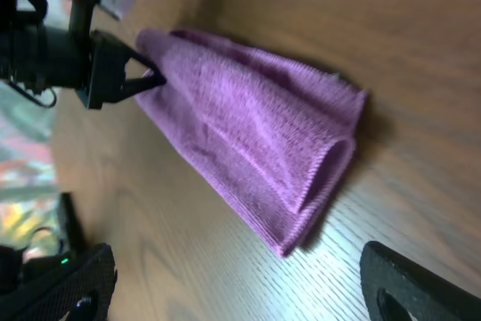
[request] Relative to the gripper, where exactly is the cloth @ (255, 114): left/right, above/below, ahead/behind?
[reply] Shift 0.01 m to the right, 0.01 m up and 0.13 m forward.
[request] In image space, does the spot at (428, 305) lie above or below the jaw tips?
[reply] In the 2D image, the spot at (428, 305) is below the jaw tips.
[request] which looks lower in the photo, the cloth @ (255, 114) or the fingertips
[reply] The fingertips are lower in the photo.
